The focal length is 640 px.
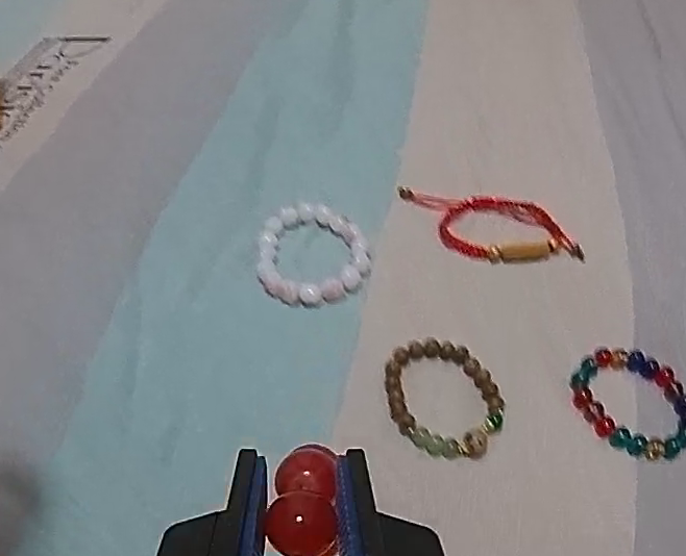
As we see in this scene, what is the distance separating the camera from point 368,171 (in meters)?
0.423

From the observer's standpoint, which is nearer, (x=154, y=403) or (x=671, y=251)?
(x=154, y=403)

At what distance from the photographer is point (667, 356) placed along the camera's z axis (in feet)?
1.021

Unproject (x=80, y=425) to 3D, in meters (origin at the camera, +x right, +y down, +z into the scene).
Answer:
(-0.138, 0.077, 0.311)

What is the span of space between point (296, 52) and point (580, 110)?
245 mm

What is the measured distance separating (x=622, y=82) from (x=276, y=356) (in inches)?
14.61

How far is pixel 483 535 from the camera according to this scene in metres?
0.263

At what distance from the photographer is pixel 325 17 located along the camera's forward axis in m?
0.581

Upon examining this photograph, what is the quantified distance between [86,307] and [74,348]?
0.030 m

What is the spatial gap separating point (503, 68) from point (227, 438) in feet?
1.222

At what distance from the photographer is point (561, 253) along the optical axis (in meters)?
0.361

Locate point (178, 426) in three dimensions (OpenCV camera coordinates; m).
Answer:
(-0.082, 0.074, 0.308)

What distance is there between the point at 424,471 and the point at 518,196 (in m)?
0.195

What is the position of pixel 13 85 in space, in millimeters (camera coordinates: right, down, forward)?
(-328, -198, 565)

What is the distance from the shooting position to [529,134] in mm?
441

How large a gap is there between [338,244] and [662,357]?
7.69 inches

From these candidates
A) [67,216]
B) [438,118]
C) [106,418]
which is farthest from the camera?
[438,118]

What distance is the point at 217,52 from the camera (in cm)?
55.3

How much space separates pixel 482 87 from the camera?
0.484m

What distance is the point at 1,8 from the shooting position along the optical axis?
2.361 feet

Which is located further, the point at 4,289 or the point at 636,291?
the point at 4,289

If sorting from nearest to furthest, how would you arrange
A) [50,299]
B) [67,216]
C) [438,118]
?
[50,299] < [67,216] < [438,118]

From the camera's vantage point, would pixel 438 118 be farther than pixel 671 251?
Yes
